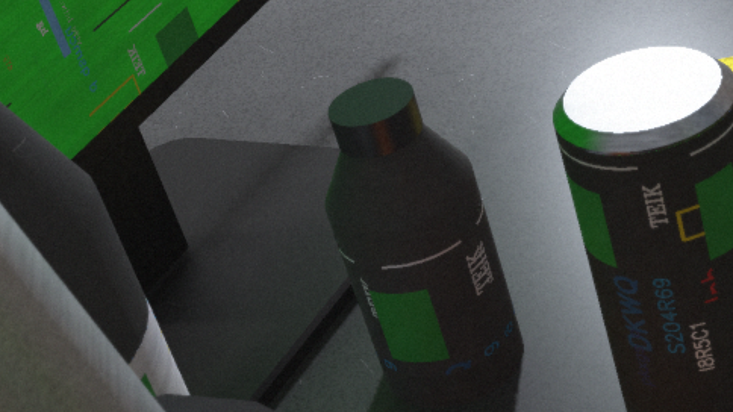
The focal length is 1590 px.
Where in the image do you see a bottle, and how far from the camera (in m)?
(418, 250), 0.538 m

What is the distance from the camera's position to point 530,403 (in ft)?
1.855

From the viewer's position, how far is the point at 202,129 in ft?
2.641

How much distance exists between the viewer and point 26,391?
0.734 feet

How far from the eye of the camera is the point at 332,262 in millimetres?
655

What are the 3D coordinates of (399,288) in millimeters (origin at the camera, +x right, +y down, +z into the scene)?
(11, 28, 547)

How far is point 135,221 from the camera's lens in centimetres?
66.6

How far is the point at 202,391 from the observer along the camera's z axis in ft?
1.993

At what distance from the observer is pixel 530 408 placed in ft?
1.848

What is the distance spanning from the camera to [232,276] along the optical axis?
66.7 cm

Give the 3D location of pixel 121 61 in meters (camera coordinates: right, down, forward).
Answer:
(-0.099, -0.058, 0.637)

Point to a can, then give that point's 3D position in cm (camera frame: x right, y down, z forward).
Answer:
(679, 258), at (8.9, 1.5, 45.9)

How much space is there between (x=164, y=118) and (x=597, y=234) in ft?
1.319
